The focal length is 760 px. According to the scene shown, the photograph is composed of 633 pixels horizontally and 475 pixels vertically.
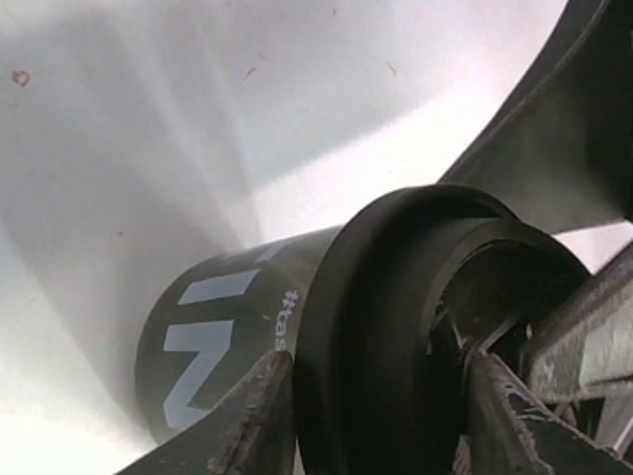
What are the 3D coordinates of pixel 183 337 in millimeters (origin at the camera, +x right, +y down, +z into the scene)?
(-34, 26, 200)

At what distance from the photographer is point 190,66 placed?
0.236 meters

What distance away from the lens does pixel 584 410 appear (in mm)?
164

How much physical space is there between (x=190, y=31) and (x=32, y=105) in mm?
56

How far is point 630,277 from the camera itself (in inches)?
5.75

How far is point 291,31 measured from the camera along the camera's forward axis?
26.5 centimetres

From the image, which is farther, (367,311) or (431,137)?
(431,137)

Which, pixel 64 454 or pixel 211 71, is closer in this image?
pixel 64 454

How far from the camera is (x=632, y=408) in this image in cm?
42.9

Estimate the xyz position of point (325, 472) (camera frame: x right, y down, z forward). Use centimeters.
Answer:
(0.2, 4.2, 13.4)

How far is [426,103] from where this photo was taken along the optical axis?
12.35 inches

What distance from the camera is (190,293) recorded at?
0.686ft

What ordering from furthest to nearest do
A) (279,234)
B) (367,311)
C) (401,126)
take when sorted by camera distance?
1. (401,126)
2. (279,234)
3. (367,311)

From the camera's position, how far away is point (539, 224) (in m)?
0.224

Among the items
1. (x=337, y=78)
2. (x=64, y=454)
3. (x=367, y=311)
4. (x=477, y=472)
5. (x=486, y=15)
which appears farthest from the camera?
(x=486, y=15)

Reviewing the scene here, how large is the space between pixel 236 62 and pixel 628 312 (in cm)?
15.1

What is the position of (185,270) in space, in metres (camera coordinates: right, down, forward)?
(-0.038, 0.010, 0.230)

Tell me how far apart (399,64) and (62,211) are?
0.498 feet

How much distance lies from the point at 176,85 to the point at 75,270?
6.3cm

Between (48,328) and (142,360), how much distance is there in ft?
0.087

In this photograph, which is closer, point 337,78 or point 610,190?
point 610,190

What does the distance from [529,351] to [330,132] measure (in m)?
0.143

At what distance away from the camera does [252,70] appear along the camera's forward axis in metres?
0.253
